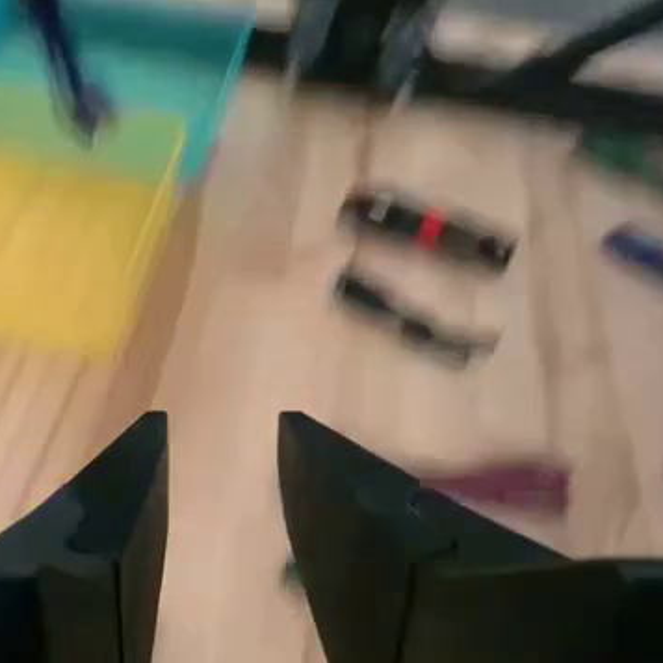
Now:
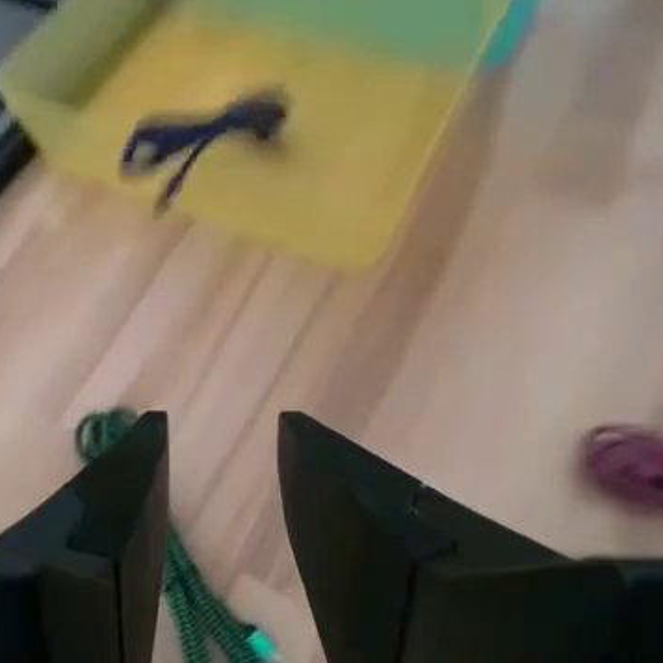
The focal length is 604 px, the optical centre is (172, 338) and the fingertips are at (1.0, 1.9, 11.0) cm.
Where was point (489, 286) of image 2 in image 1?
[204, 355]
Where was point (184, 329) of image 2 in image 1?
out of view
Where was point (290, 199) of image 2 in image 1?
[32, 299]
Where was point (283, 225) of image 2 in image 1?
[34, 316]
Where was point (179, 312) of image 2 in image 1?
out of view
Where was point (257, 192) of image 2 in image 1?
[4, 295]
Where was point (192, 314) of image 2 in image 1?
out of view
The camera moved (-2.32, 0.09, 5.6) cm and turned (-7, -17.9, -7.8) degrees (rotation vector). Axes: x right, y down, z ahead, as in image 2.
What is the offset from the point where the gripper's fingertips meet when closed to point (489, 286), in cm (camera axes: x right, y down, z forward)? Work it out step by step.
Match in image 1: (204, 355)
Lens distortion: small
Without the rotation = (204, 355) rotated by (7, 17.9, 7.8) degrees = (406, 297)
Parallax in x = 406 - 489 = -83 px
Pixels from centre = 406 - 172 = 234 px
Depth = (focal length * move right - pixels from centre * move ahead) / parallax = (604 * (-2.32) - 234 * 5.6) / (-83) = (-1401.28 - 1310.4) / (-83) = -2711.68 / (-83) = 32.7 cm
Right of the camera = (x - centre x) * depth / focal length = (489 - 172) * 32.7 / 604 = 17.2 cm
Down from the camera = (y - centre y) * depth / focal length = (286 - 338) * 32.7 / 604 = -2.8 cm
From the fingertips = (right, down, depth) - fingertips = (17.2, -2.8, 32.7) - (1.0, 1.9, 11.0) = (16.2, -4.7, 21.7) cm
Between the fingers? no
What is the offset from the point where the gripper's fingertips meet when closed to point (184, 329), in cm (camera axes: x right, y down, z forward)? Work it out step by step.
Match in image 1: out of view, so can't triangulate
Estimated depth ~ 33.4 cm
Right of the camera = (x - centre x) * depth / focal length = (184 - 172) * 33.4 / 604 = 0.7 cm
Down from the camera = (y - centre y) * depth / focal length = (329 - 338) * 33.4 / 604 = -0.5 cm
From the fingertips = (right, down, depth) - fingertips = (0.7, -0.5, 33.4) - (1.0, 1.9, 11.0) = (-0.3, -2.4, 22.4) cm
Between the fingers? no
